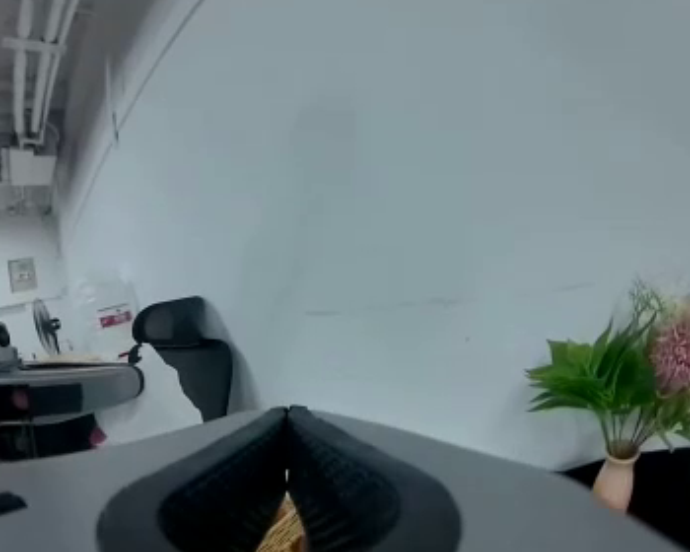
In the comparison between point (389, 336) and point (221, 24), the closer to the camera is point (389, 336).
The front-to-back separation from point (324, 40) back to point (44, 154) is 134 centimetres.
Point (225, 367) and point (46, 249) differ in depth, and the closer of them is point (225, 367).
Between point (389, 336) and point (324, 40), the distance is 61 centimetres.
